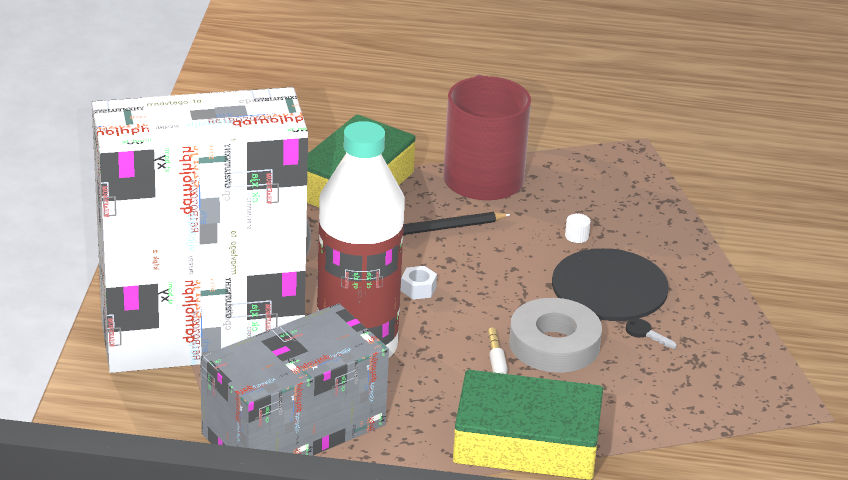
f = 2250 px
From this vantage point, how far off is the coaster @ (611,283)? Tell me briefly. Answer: The scene depth at the coaster @ (611,283) is 1.83 m.
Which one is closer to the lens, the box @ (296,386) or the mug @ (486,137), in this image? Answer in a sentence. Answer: Of the mug @ (486,137) and the box @ (296,386), the one nearer the lens is the box.
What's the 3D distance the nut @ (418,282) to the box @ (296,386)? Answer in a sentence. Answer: The Euclidean distance from the nut @ (418,282) to the box @ (296,386) measures 0.24 m.
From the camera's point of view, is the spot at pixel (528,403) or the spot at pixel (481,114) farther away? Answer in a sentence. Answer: Given the spot at pixel (481,114) and the spot at pixel (528,403), the farther one from the lens is the spot at pixel (481,114).
